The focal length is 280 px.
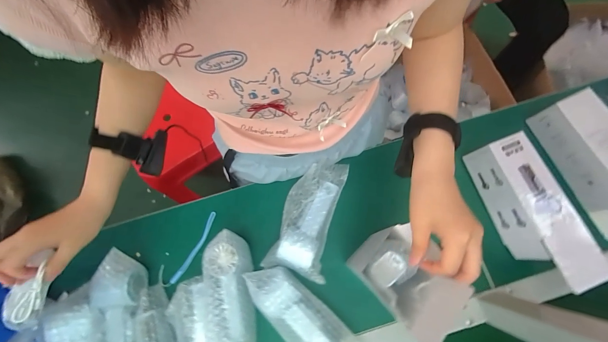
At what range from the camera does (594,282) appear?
1.311ft

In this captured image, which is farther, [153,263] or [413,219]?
[153,263]

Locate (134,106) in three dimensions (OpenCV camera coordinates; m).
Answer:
(-0.229, -0.086, 0.373)

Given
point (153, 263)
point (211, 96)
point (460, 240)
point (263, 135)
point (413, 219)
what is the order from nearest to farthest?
point (211, 96)
point (460, 240)
point (413, 219)
point (263, 135)
point (153, 263)

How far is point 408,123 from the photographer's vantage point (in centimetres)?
34.0

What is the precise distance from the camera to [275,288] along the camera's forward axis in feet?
1.359

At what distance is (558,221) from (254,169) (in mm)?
486

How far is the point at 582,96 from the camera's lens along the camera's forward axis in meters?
0.468

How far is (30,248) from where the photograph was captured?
325mm

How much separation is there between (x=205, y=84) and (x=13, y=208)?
1579 millimetres

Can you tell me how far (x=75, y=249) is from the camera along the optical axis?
349mm

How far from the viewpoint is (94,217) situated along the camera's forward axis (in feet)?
1.193

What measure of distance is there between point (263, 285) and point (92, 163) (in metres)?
0.292

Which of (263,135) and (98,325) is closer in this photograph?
(263,135)

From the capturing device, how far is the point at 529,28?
1003mm

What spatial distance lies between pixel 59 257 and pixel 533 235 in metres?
0.664

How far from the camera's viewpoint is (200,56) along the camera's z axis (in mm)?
202

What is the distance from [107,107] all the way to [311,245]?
1.127ft

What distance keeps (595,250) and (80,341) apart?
772mm

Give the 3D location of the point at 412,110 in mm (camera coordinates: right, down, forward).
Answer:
(136, -76, 348)

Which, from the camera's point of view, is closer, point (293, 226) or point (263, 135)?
point (263, 135)

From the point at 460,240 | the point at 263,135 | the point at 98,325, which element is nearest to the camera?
the point at 460,240

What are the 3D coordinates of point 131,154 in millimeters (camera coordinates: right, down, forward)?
(-237, -22, 381)
